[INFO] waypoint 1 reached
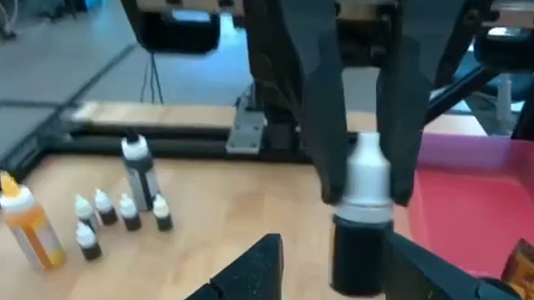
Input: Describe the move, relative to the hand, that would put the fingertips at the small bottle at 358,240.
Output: 0.8cm to the right, 0.2cm up and 0.1cm back.
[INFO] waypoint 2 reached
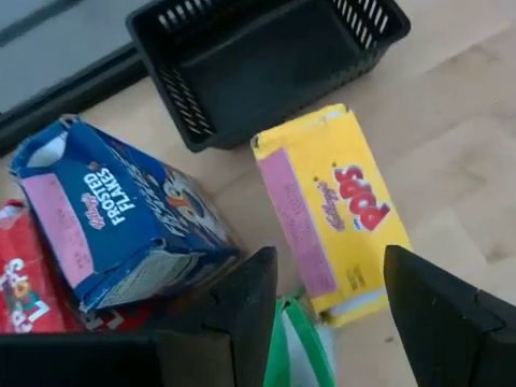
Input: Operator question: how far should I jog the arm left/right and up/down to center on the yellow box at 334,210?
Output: 0.3cm to the right and 1.0cm up.
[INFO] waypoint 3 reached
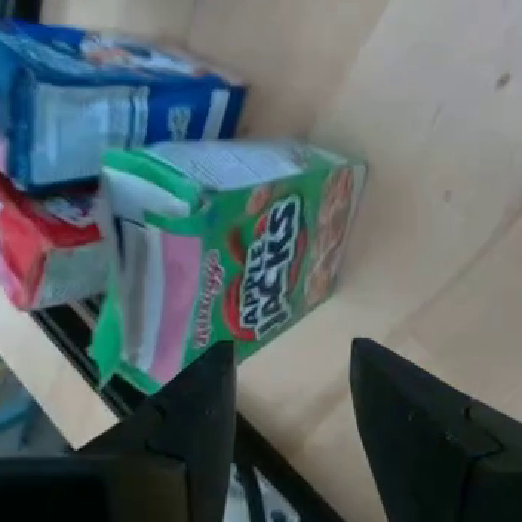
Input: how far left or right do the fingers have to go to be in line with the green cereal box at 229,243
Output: 1.5cm to the left.
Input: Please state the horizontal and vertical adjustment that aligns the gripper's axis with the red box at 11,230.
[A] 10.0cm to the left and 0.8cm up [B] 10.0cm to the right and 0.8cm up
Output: A
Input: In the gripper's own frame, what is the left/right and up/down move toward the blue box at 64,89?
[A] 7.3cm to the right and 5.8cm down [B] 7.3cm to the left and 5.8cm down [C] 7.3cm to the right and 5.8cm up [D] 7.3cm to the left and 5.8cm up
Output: D
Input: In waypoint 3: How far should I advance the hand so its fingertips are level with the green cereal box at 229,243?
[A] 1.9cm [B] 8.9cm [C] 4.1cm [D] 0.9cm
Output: C
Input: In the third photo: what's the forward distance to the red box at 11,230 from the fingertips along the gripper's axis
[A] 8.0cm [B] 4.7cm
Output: A
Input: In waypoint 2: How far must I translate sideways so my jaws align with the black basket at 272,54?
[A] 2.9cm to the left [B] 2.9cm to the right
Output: A
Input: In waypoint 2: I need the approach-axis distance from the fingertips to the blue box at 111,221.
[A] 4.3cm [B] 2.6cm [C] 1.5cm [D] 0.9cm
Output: B
